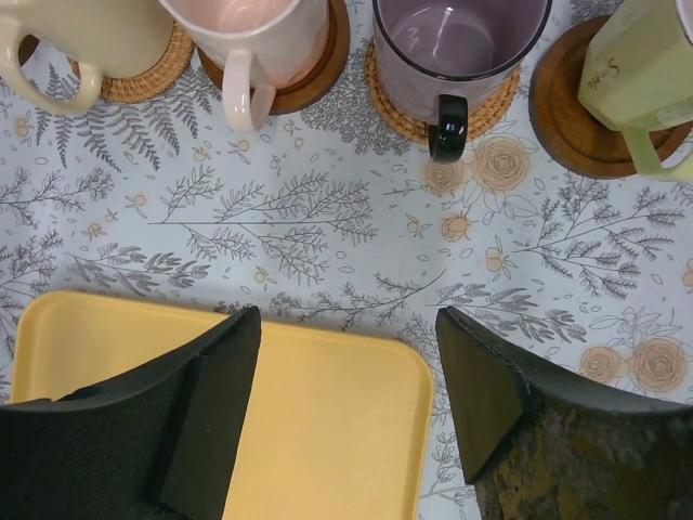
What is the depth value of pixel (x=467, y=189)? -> 301 millimeters
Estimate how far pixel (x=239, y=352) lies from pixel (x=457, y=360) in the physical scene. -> 64 millimeters
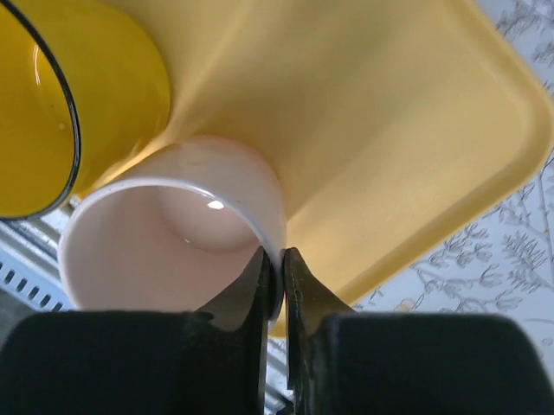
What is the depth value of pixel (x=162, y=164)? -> 133 millimeters
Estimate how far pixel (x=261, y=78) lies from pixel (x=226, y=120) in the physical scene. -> 31 millimeters
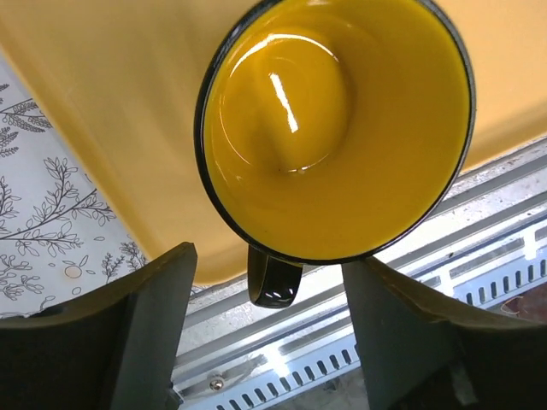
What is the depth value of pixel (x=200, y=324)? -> 228 millimeters
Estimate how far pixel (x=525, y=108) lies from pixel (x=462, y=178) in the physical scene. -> 54 millimeters
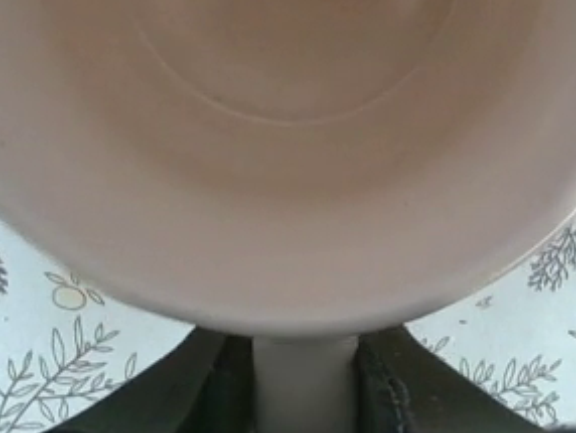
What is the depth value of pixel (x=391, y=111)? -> 127 millimeters
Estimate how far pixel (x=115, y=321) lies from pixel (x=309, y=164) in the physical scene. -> 99 millimeters
